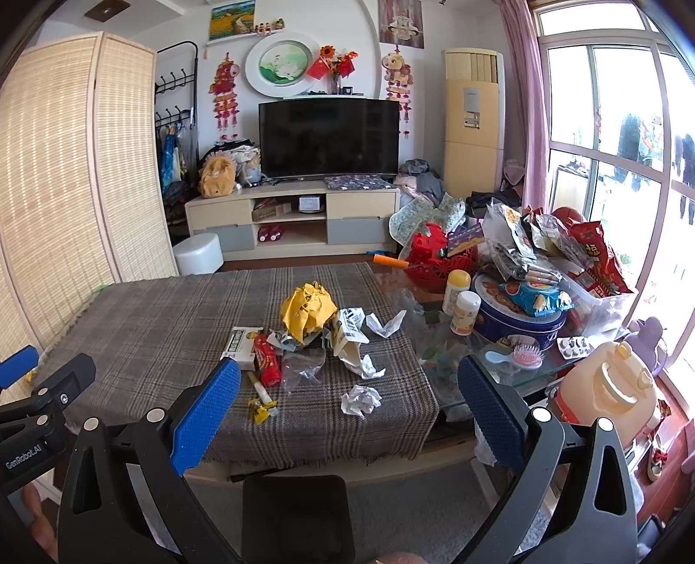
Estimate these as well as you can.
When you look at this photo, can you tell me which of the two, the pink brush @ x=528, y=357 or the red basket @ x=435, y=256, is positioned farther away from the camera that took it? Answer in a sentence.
Looking at the pink brush @ x=528, y=357 and the red basket @ x=435, y=256, the one further back is the red basket.

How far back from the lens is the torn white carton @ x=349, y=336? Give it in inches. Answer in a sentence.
The camera sees the torn white carton @ x=349, y=336 at a depth of 15.6 inches.

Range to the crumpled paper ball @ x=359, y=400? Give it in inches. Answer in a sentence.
In camera coordinates, the crumpled paper ball @ x=359, y=400 has a depth of 14.6 inches.

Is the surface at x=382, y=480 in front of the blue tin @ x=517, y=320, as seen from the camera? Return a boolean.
False

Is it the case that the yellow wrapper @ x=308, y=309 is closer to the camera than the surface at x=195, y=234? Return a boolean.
True

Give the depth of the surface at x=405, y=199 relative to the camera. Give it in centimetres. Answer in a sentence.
The estimated depth of the surface at x=405, y=199 from the camera is 181.8 centimetres.

